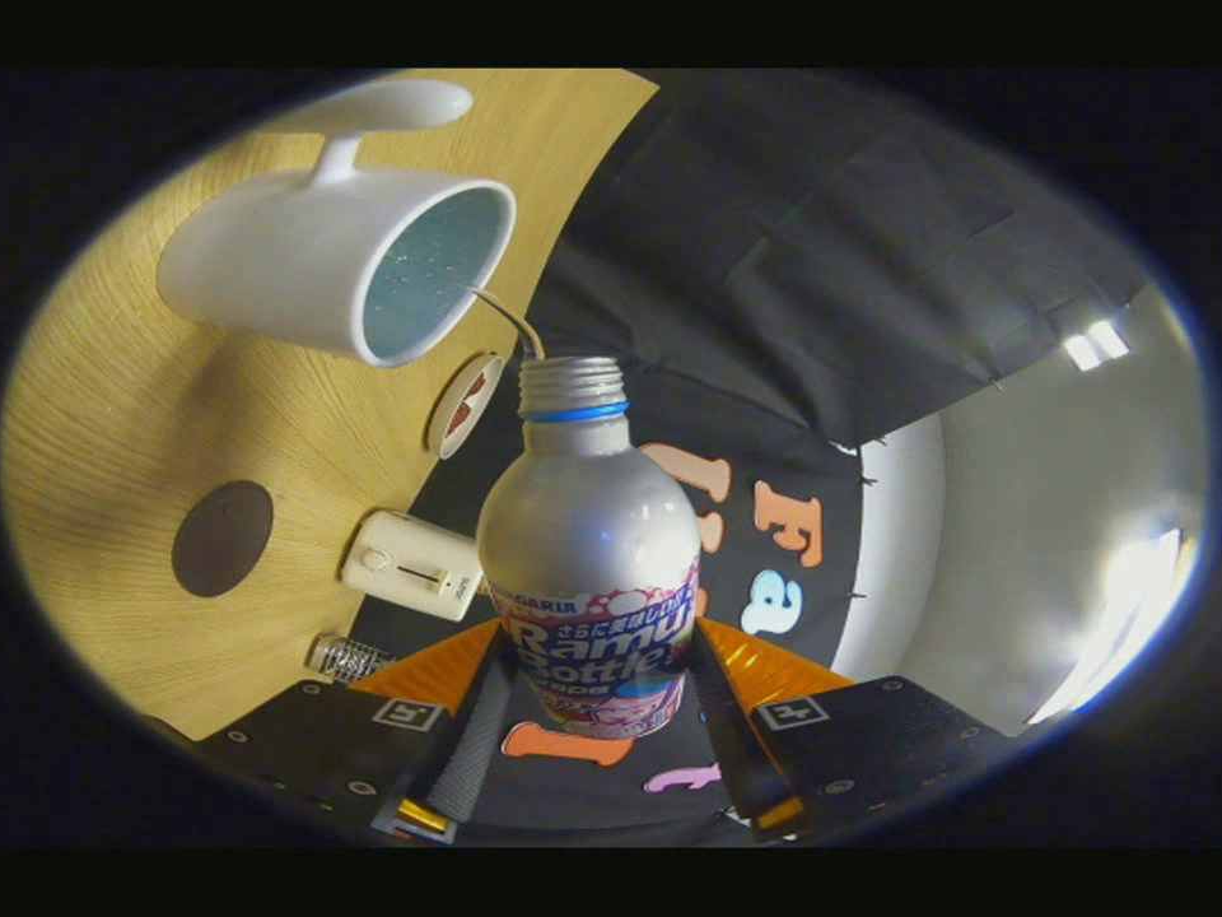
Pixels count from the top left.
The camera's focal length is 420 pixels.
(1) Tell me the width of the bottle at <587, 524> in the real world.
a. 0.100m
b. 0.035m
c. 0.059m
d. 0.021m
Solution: c
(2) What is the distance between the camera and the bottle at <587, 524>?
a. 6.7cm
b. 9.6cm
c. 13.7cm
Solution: b
